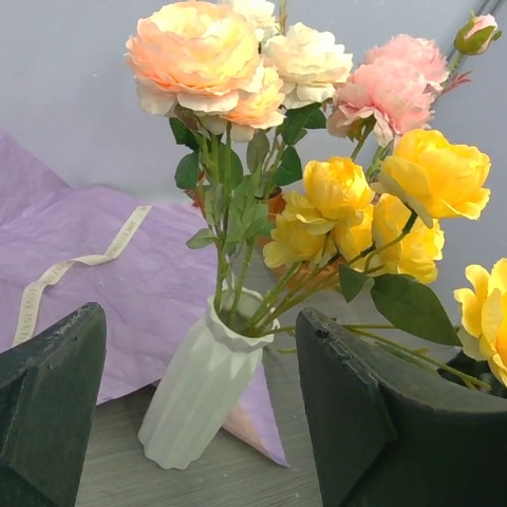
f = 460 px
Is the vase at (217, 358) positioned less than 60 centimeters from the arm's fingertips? Yes.
